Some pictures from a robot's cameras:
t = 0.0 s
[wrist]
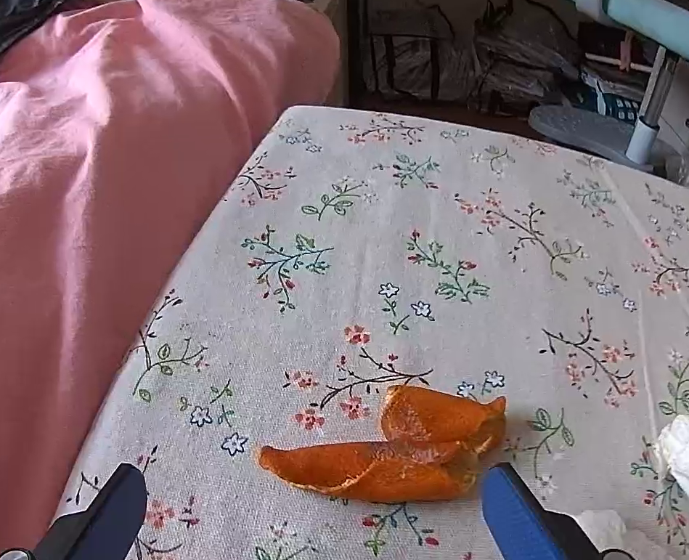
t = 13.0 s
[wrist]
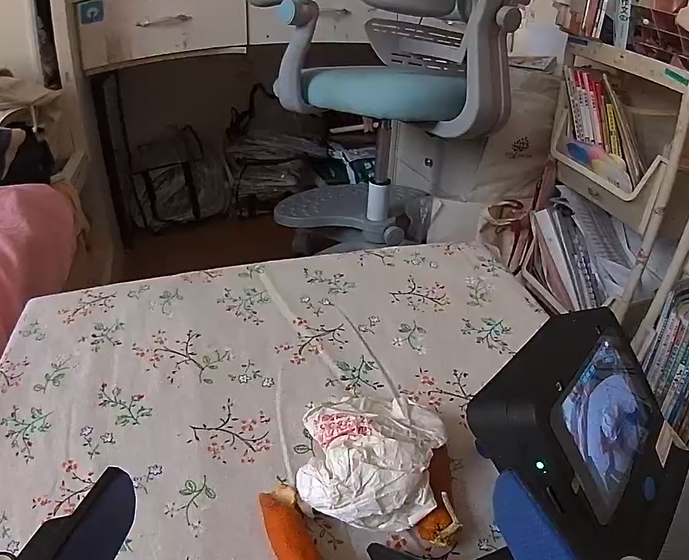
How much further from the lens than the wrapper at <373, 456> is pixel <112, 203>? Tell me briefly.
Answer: Pixel <112, 203> sits 0.962 m further back.
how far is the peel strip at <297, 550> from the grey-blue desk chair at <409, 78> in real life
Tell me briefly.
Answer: Just about 0.712 m.
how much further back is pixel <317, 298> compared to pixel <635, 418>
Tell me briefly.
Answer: by 0.258 m
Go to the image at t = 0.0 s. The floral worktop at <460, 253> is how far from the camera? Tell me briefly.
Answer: Depth: 0.231 m.
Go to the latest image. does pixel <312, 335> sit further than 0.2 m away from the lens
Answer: Yes
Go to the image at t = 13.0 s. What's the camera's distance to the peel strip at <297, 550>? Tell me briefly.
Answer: Close to 0.193 m.
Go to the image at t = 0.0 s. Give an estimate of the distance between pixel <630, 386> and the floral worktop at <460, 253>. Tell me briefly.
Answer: About 0.111 m.
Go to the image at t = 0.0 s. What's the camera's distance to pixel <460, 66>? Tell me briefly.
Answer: Close to 1.186 m.
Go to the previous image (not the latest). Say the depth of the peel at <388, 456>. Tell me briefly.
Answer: Maybe 0.140 m.
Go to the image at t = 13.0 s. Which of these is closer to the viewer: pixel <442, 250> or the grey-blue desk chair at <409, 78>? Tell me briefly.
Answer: The closer one is pixel <442, 250>.
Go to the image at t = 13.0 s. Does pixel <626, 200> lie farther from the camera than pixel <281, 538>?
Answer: Yes
